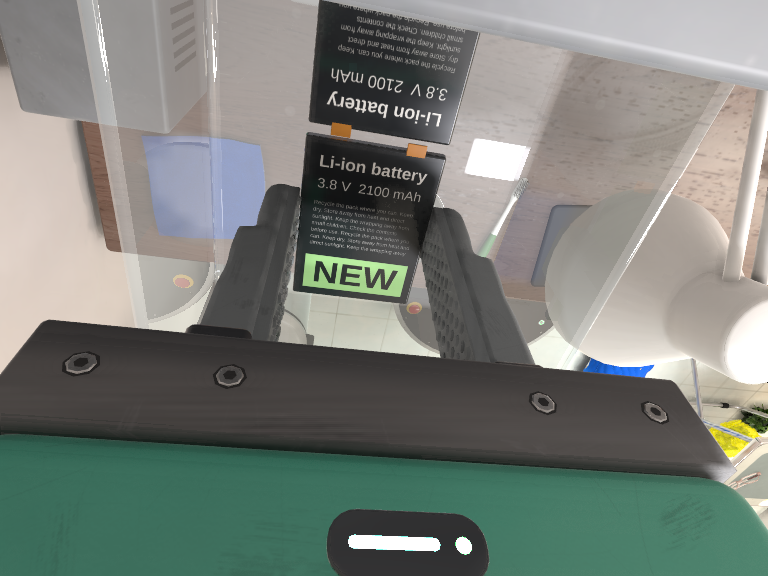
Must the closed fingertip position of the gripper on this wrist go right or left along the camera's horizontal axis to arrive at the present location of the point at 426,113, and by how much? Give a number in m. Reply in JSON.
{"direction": "right", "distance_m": 0.020}

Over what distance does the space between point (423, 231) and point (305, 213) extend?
41mm

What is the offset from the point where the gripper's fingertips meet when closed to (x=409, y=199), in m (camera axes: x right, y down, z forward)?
(0.015, -0.006, -0.008)

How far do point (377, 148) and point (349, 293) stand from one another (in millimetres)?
57

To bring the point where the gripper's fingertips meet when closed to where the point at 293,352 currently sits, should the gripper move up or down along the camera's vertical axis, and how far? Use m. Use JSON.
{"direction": "down", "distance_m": 0.033}

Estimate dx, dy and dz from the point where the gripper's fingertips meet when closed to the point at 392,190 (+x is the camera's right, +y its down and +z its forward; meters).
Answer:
(0.010, -0.009, -0.010)

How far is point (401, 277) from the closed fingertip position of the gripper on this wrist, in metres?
0.026

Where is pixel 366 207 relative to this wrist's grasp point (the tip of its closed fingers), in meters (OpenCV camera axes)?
(0.001, -0.004, -0.007)

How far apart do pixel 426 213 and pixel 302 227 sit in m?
0.042

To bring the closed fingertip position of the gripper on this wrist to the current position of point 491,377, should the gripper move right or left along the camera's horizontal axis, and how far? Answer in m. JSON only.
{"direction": "right", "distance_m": 0.026}

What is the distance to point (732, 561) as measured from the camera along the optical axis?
0.061 m

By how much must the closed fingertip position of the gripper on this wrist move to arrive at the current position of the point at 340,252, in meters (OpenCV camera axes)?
(-0.008, 0.010, 0.003)

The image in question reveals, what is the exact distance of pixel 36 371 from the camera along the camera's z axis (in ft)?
0.214

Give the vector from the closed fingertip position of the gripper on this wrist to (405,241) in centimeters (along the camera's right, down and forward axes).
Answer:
(1.5, 0.7, 0.1)

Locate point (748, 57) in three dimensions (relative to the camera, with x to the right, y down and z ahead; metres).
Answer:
(0.053, -0.033, 0.068)

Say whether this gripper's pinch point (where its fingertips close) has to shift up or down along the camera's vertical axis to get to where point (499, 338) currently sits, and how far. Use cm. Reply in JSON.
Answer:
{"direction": "down", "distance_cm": 3.5}

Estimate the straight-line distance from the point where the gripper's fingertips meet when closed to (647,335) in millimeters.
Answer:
226

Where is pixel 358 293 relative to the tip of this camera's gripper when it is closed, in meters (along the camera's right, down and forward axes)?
(-0.003, 0.025, 0.014)

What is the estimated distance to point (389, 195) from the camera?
0.154 meters

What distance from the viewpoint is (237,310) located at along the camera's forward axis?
100 mm
